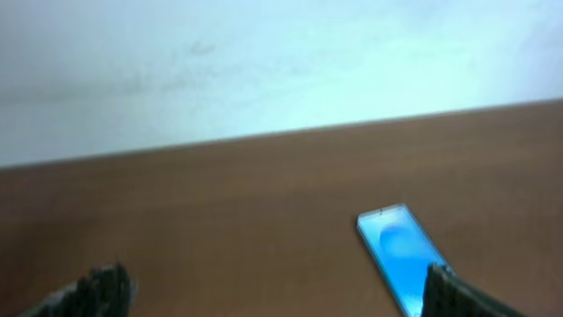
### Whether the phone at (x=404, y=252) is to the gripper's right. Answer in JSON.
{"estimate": true}

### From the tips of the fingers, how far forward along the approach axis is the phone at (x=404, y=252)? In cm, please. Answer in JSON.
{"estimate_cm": 22.8}

